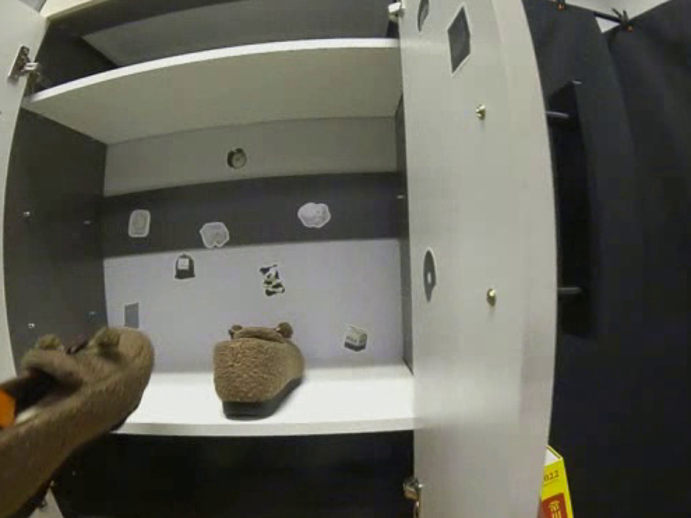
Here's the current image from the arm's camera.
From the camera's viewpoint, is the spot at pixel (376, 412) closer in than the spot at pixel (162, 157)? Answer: Yep.
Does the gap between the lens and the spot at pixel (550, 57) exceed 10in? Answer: Yep.
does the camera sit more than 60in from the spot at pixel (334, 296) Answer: Nope.
